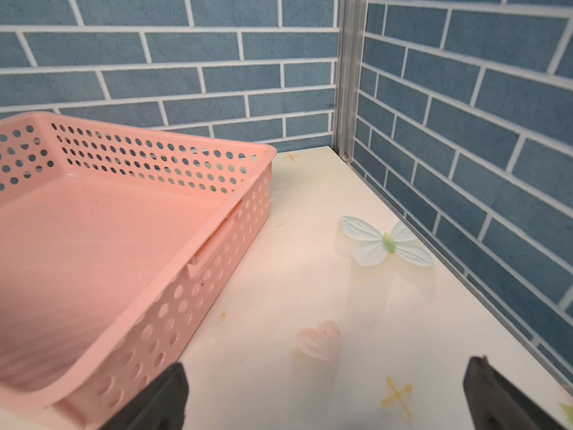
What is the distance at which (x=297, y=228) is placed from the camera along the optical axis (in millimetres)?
341

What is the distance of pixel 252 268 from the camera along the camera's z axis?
294 millimetres

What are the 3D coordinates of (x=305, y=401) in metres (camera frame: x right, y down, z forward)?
(0.015, 0.121, 0.197)

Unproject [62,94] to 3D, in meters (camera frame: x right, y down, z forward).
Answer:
(-0.297, -0.151, 0.411)

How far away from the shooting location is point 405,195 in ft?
1.397

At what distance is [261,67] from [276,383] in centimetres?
42.3

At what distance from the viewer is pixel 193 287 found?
8.60 inches

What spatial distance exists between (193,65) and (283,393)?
1.380 ft

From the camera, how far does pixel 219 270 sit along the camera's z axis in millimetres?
256

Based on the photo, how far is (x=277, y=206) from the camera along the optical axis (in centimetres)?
37.9

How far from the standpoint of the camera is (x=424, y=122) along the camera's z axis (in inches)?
13.98

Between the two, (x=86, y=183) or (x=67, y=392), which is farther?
(x=86, y=183)

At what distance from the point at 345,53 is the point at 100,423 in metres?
0.504

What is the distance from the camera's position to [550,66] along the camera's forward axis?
0.204 meters

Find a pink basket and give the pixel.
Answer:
[130, 341]

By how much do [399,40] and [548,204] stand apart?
0.899ft

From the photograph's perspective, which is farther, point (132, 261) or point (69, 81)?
point (69, 81)

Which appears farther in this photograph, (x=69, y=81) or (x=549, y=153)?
(x=69, y=81)
